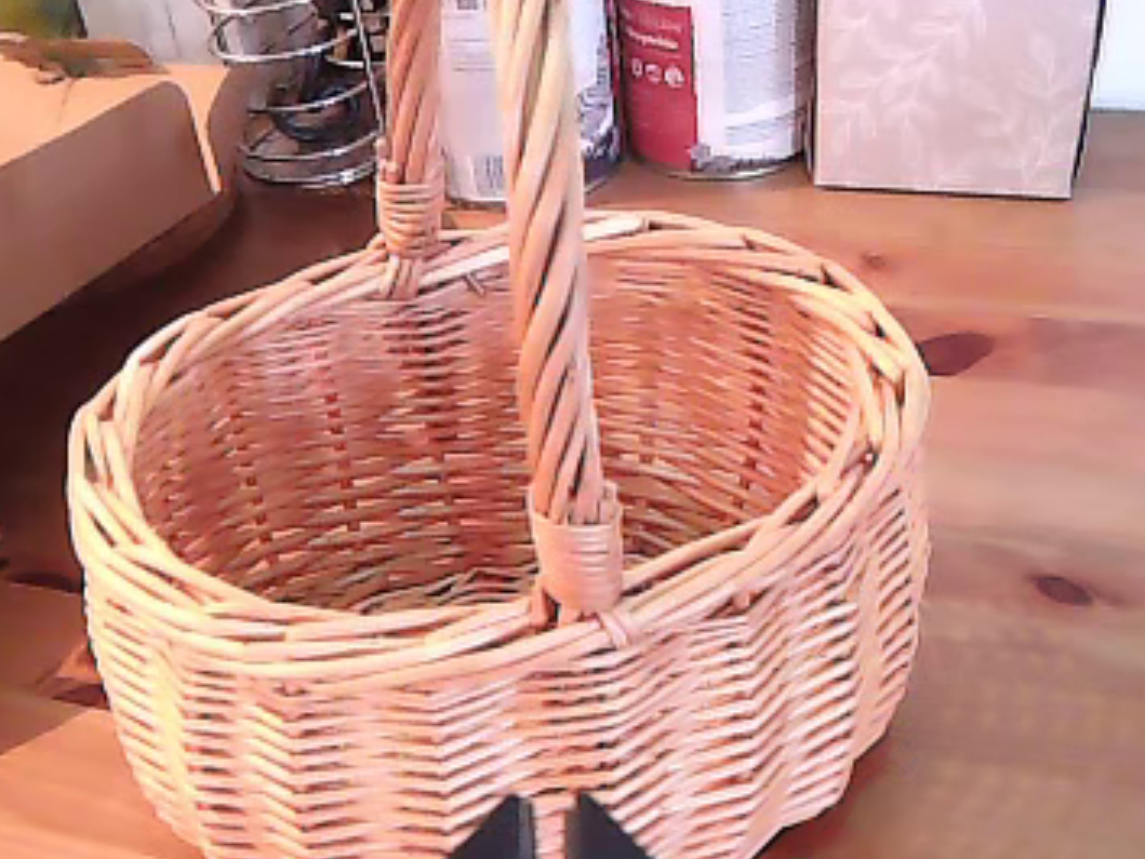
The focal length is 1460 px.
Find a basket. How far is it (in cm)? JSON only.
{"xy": [325, 620], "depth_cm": 30.1}
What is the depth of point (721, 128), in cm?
68.3
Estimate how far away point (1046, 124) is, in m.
0.628
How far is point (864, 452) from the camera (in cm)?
34.0
